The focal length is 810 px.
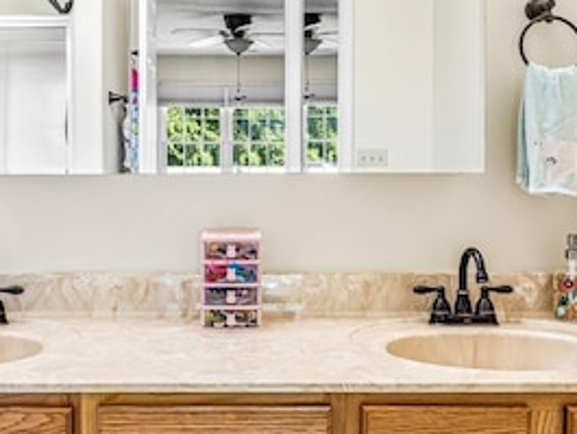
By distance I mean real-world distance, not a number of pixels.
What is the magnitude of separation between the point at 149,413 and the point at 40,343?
429mm

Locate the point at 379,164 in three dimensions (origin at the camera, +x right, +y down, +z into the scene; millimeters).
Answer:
(220, -129, 1995)

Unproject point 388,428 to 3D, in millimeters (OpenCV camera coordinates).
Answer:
(176, 375, 1480)

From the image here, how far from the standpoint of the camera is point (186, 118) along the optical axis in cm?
196

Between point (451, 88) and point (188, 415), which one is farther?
point (451, 88)

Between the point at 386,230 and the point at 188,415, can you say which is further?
the point at 386,230

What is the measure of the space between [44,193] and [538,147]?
4.00 ft

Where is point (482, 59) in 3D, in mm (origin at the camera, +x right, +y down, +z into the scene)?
(471, -385, 2005)

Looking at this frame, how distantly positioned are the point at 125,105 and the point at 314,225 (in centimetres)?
56

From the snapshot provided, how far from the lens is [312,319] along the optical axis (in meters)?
2.03

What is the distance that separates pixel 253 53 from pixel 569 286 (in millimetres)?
946

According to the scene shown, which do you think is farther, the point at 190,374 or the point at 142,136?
the point at 142,136

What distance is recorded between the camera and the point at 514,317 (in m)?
2.06

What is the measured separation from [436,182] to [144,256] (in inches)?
30.1

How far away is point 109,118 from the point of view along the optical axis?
1945 mm

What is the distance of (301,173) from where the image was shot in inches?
79.3

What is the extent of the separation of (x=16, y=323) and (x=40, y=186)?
0.35 m

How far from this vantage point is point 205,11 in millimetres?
1942

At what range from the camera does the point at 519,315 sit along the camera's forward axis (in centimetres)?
207

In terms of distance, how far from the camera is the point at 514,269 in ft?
6.88

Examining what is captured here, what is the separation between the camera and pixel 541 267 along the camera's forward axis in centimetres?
210
